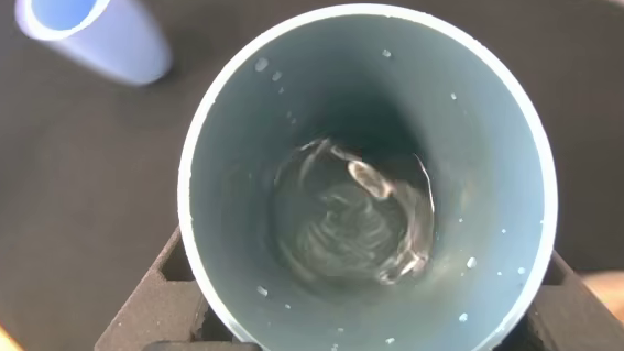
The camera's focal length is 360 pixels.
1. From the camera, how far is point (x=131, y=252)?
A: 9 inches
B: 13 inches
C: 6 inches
B: 13 inches
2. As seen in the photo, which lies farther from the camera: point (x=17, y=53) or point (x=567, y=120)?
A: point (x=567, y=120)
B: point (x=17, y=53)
B: point (x=17, y=53)
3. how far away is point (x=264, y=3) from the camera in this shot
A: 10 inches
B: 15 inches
B: 15 inches
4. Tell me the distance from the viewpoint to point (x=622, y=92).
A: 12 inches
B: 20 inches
A: 12 inches
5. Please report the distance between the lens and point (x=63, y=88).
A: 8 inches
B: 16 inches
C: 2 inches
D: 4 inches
B: 16 inches
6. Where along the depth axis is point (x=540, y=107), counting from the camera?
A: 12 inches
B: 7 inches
A: 12 inches
